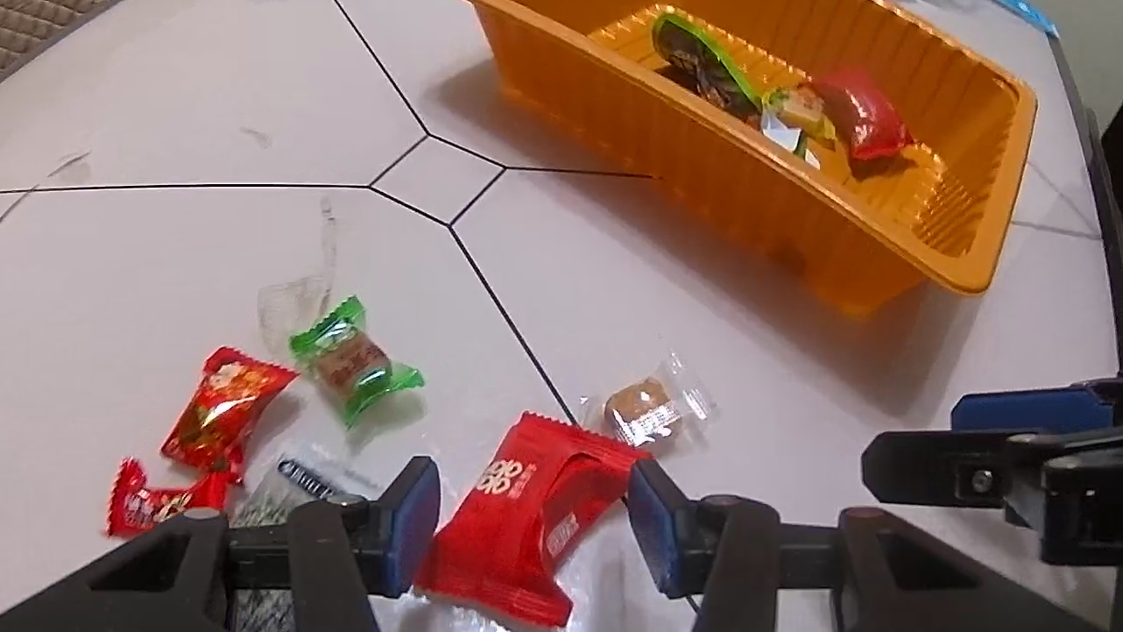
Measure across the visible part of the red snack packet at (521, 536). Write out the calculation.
Actual size ≈ 5.7 cm
Edge pixels: (487, 607), (574, 426)
Size in the image = √((574 − 487)² + (607 − 426)²) = 201 px
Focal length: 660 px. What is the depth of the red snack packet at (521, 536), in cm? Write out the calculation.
Depth = focal length × actual size ÷ size in the image = 660 × 5.7 ÷ 201 = 18.7 cm
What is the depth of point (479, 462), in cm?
21.0
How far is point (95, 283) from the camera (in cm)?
24.1
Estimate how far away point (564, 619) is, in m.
0.163
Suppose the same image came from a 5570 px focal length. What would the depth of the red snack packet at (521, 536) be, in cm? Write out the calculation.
Depth = focal length × actual size ÷ size in the image = 5570 × 5.7 ÷ 201 = 158.0 cm
